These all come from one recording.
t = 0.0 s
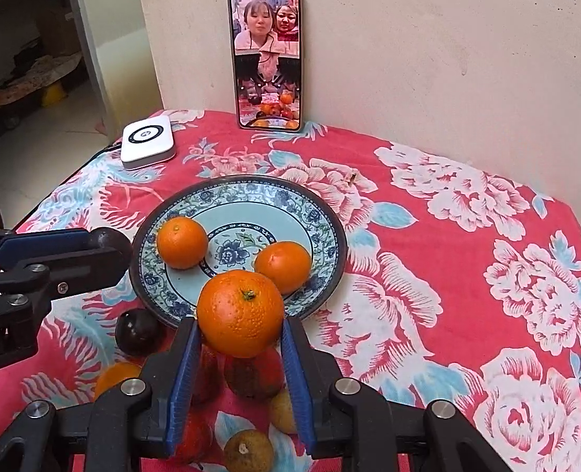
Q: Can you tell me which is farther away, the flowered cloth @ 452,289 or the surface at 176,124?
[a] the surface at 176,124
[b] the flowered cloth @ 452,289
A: a
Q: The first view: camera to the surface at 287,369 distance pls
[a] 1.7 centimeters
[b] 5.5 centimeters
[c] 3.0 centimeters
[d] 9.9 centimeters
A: d
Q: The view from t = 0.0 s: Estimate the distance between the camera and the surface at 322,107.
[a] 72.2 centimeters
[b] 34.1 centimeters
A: b
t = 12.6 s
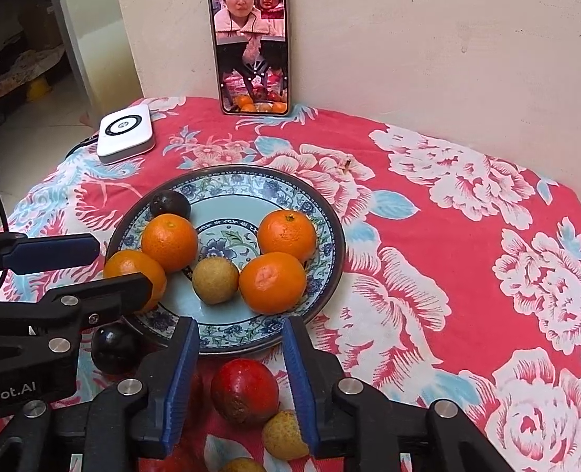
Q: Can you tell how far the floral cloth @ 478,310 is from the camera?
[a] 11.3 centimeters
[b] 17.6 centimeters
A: b
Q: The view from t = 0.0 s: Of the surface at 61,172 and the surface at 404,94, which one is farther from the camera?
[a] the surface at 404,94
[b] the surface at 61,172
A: b
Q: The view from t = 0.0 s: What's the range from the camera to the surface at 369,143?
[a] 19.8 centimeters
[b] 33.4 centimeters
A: b
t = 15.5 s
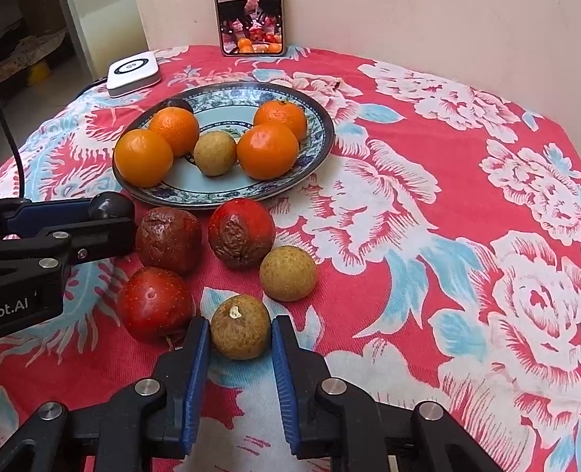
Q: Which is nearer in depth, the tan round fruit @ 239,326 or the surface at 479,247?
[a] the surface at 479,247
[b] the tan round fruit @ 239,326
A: b
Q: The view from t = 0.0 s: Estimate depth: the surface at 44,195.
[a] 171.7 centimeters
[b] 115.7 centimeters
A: b
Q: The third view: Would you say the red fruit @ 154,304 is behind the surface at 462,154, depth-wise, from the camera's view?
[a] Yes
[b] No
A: b
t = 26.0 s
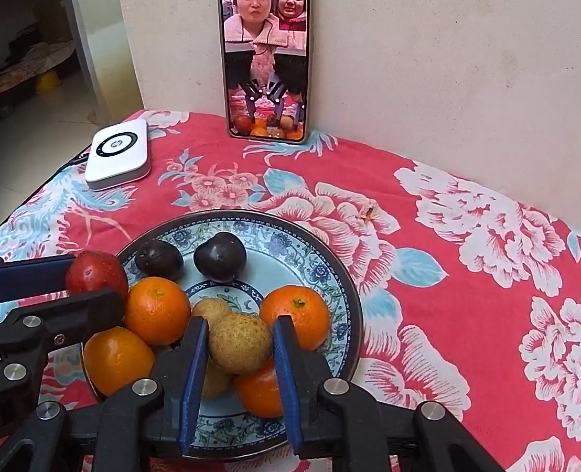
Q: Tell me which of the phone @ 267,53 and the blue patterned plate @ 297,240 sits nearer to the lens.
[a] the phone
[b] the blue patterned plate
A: b
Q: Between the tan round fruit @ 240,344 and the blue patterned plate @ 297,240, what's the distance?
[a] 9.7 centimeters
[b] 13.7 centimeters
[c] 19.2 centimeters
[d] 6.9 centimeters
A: a
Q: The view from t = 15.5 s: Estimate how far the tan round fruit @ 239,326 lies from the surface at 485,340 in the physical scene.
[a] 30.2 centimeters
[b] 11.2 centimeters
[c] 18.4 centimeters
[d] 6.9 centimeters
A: b
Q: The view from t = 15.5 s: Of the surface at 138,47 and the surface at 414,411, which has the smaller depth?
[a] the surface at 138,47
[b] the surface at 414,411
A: b
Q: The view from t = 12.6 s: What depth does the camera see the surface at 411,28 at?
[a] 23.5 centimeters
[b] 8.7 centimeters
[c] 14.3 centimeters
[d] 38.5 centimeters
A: a
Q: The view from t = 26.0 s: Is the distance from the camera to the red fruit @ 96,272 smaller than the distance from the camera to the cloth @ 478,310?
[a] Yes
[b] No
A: a
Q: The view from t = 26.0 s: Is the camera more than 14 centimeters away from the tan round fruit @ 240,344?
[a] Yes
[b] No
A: b
